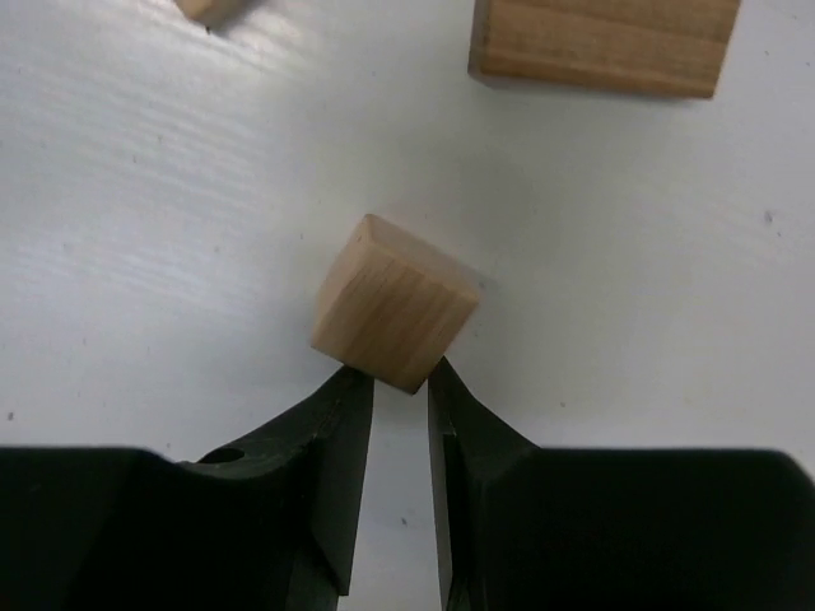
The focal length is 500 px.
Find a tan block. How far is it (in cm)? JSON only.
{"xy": [397, 299], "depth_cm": 11.8}
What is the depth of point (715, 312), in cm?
16.3
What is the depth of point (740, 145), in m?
0.14
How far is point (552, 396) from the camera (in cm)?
16.6
